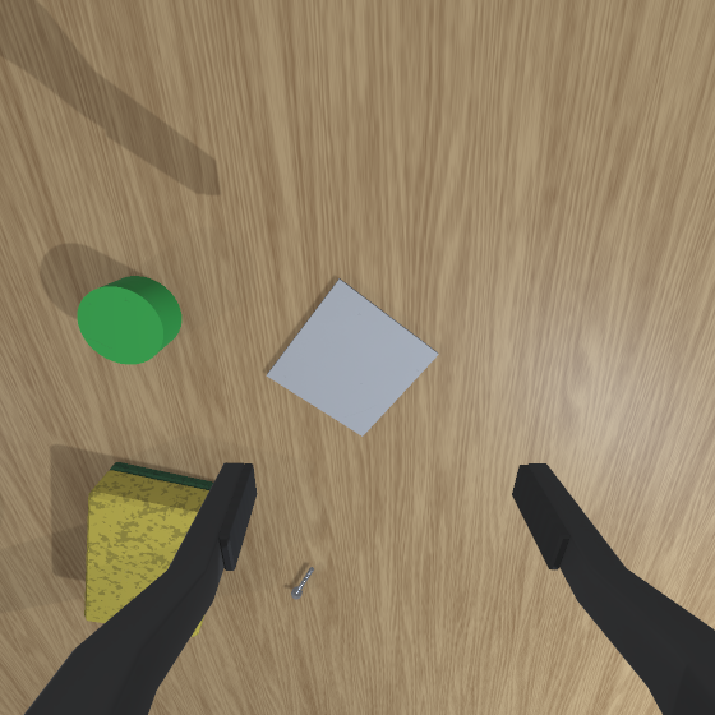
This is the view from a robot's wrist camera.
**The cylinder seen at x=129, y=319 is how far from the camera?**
about 0.162 metres

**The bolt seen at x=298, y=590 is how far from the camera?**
about 0.257 metres

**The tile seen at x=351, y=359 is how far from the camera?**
about 0.192 metres

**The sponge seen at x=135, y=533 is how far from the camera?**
about 0.204 metres

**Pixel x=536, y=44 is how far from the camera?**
about 0.143 metres

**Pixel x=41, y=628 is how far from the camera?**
about 0.275 metres

